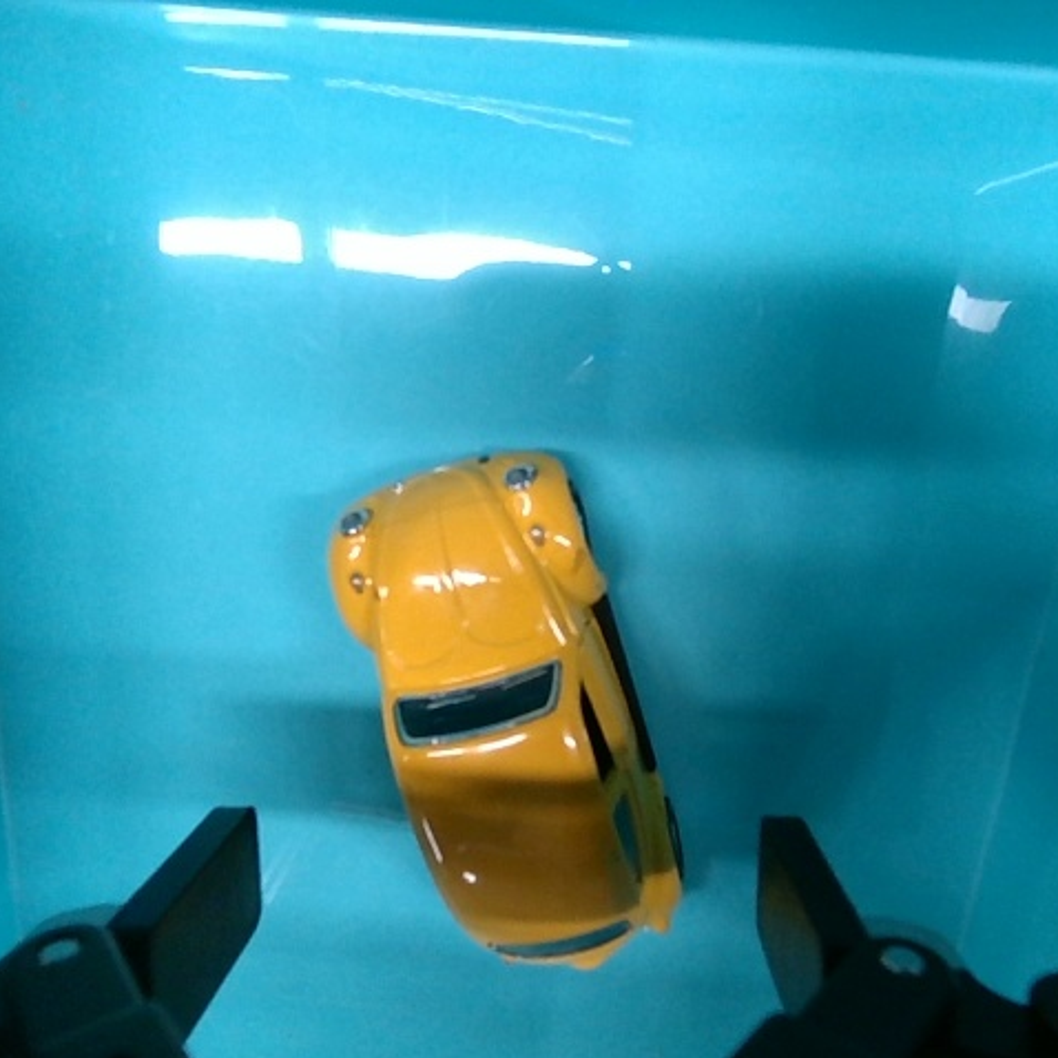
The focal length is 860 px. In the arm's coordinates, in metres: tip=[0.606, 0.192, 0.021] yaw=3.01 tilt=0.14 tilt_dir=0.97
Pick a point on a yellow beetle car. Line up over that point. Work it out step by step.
Yellow beetle car: at (492, 711)
Where the gripper would land: (511, 865)
Gap right in the image ≈ -0.002 m
Gap up in the image ≈ 0.035 m
Image right, in the arm's axes = (cos(yaw), sin(yaw)) = (cos(3.01), sin(3.01)) = (-0.991, 0.131)
Image up, in the arm's axes = (-sin(yaw), cos(yaw)) = (-0.131, -0.991)
Move = gap right × image right + gap up × image up = -0.002 × (-0.991, 0.131) + 0.035 × (-0.131, -0.991) = (-0.003, -0.035) m
New position = tip + move = (0.606, 0.192) + (-0.003, -0.035) = (0.603, 0.157) m
Length of the move = √((-0.003)² + (-0.035)²) = 0.035 m
Lined up before the move (within 0.02 m)? 0.035 ≥ 0.02, so no
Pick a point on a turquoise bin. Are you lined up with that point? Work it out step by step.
Turquoise bin: at (915, 333)
Where the gripper would land: (511, 865)
Gap right in the image ≈ 0.076 m
Gap up in the image ≈ 0.098 m
Image right, in the arm's axes = (cos(yaw), sin(yaw)) = (cos(3.01), sin(3.01)) = (-0.991, 0.131)
Image up, in the arm's axes = (-sin(yaw), cos(yaw)) = (-0.131, -0.991)
Move = gap right × image right + gap up × image up = 0.076 × (-0.991, 0.131) + 0.098 × (-0.131, -0.991) = (-0.088, -0.087) m
New position = tip + move = (0.606, 0.192) + (-0.088, -0.087) = (0.518, 0.105) m
Length of the move = √((-0.088)² + (-0.087)²) = 0.124 m
Lined up (within 0.02 m)? 0.124 ≥ 0.02, so no
